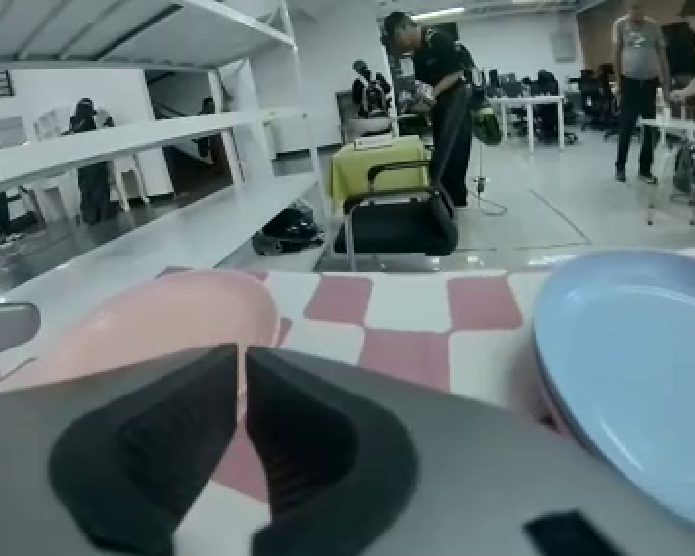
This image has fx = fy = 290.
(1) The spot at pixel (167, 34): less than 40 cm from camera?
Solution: No
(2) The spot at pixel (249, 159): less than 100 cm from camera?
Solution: No
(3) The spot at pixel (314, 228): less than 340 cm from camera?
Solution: Yes
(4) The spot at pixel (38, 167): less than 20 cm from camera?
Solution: No
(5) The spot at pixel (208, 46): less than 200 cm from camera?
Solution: Yes
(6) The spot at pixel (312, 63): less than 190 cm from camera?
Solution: No
